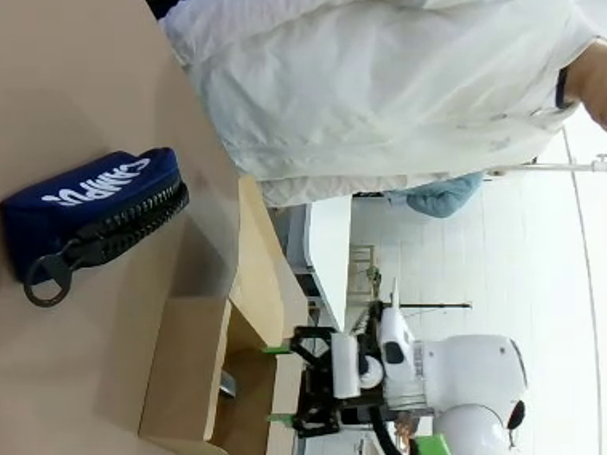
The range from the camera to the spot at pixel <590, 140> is 4641 mm.
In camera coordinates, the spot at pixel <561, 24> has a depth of 794 mm.
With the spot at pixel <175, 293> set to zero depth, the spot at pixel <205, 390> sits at -102 mm.
